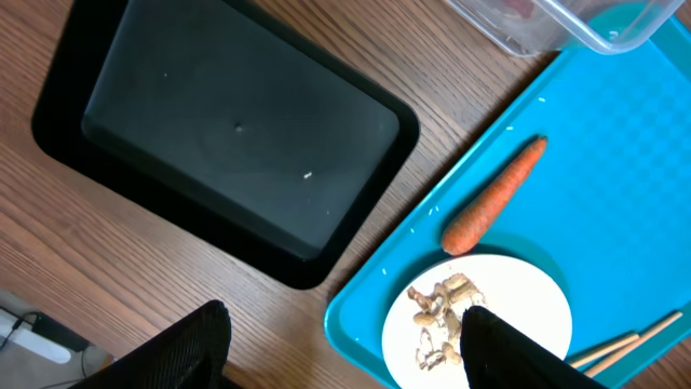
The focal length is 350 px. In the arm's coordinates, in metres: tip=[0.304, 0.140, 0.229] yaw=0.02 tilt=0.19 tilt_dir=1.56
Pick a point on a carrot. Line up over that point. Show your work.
Carrot: at (464, 232)
Spot straight below the gripper: (344, 166)
Error right in the picture ≈ 0.107 m
Error up in the picture ≈ -0.054 m
Picture right, in the arm's axes = (cos(yaw), sin(yaw)) = (cos(0.02), sin(0.02)) = (1.000, 0.020)
Picture up, in the arm's axes = (-sin(yaw), cos(yaw)) = (-0.020, 1.000)
Move = error right · picture right + error up · picture up = 0.107 · (1.000, 0.020) + (-0.054) · (-0.020, 1.000) = (0.108, -0.052) m
Target = tip + move = (0.304, 0.140) + (0.108, -0.052) = (0.412, 0.088) m
Distance to move = √(0.108² + (-0.052)²) = 0.120 m
Lined up before the move (within 0.02 m)? 0.120 ≥ 0.02, so no
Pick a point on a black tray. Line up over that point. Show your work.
Black tray: at (200, 111)
Spot straight below the gripper: (344, 166)
Error right in the picture ≈ -0.127 m
Error up in the picture ≈ 0.048 m
Picture right, in the arm's axes = (cos(yaw), sin(yaw)) = (cos(0.02), sin(0.02)) = (1.000, 0.020)
Picture up, in the arm's axes = (-sin(yaw), cos(yaw)) = (-0.020, 1.000)
Move = error right · picture right + error up · picture up = -0.127 · (1.000, 0.020) + 0.048 · (-0.020, 1.000) = (-0.128, 0.045) m
Target = tip + move = (0.304, 0.140) + (-0.128, 0.045) = (0.176, 0.185) m
Distance to move = √((-0.128)² + 0.045²) = 0.136 m
Lined up before the move (within 0.02 m)? 0.136 ≥ 0.02, so no
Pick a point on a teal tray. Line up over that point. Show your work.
Teal tray: at (594, 222)
Spot straight below the gripper: (344, 166)
Error right in the picture ≈ 0.239 m
Error up in the picture ≈ -0.052 m
Picture right, in the arm's axes = (cos(yaw), sin(yaw)) = (cos(0.02), sin(0.02)) = (1.000, 0.020)
Picture up, in the arm's axes = (-sin(yaw), cos(yaw)) = (-0.020, 1.000)
Move = error right · picture right + error up · picture up = 0.239 · (1.000, 0.020) + (-0.052) · (-0.020, 1.000) = (0.240, -0.047) m
Target = tip + move = (0.304, 0.140) + (0.240, -0.047) = (0.544, 0.093) m
Distance to move = √(0.240² + (-0.047)²) = 0.245 m
Lined up before the move (within 0.02 m)? 0.245 ≥ 0.02, so no
